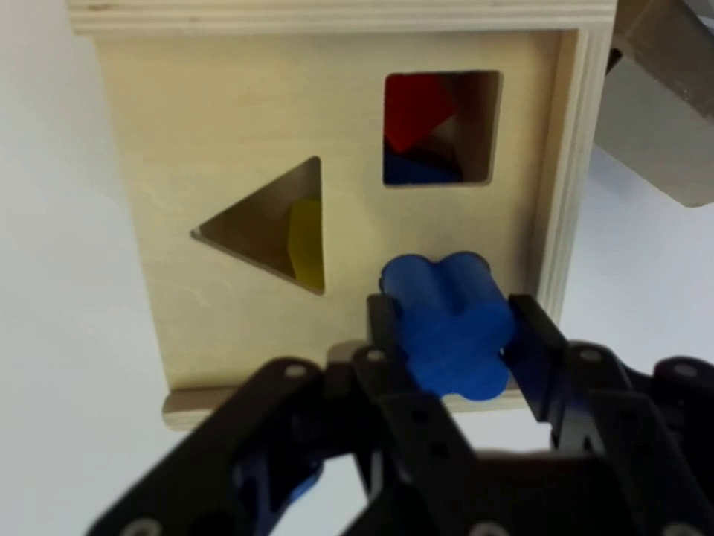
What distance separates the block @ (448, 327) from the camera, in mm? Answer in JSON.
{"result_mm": 155}
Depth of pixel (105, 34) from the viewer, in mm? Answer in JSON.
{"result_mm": 136}
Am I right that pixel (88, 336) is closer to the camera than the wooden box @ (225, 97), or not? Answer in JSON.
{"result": false}
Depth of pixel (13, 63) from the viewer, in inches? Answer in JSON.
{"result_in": 10.1}
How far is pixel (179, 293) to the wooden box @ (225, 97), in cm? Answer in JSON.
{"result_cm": 6.5}
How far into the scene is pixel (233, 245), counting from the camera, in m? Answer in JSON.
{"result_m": 0.179}
